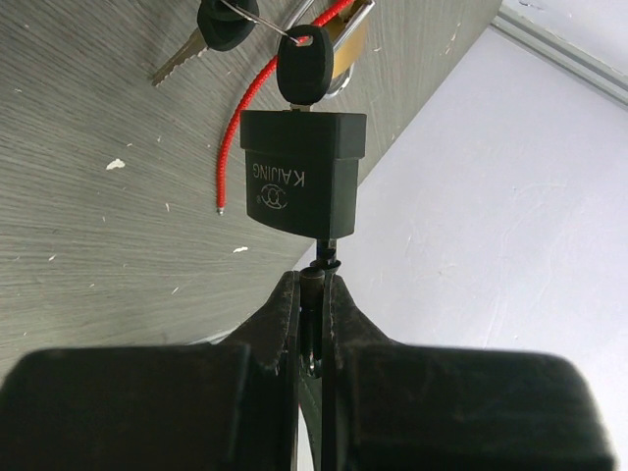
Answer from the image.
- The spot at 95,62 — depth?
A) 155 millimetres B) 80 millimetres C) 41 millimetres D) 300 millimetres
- A
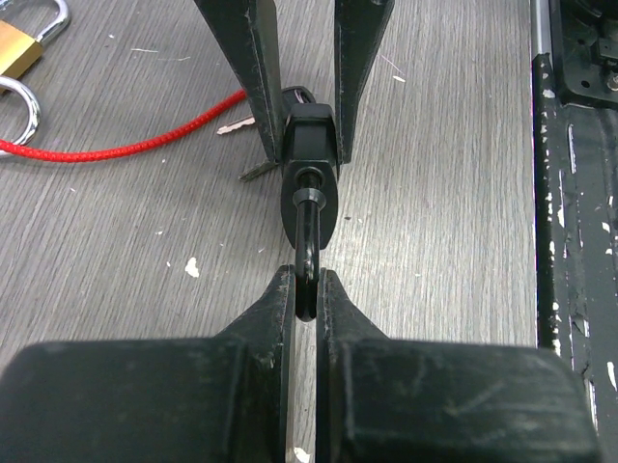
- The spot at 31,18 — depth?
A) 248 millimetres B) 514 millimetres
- A
